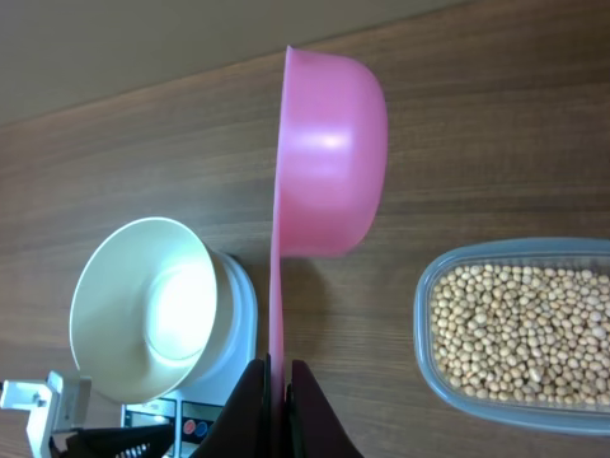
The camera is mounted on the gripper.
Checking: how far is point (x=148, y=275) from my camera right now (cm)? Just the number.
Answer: 43.1
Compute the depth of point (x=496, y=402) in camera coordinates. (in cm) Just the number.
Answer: 27.9
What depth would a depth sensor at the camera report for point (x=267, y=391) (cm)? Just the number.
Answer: 7.8
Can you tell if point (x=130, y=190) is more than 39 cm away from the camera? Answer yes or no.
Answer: yes
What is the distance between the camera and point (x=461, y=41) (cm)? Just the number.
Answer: 44.1
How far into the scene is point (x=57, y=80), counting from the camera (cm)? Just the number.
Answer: 59.4
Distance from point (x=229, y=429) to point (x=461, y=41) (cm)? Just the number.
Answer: 47.6
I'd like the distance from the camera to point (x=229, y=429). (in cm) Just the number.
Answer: 6.2
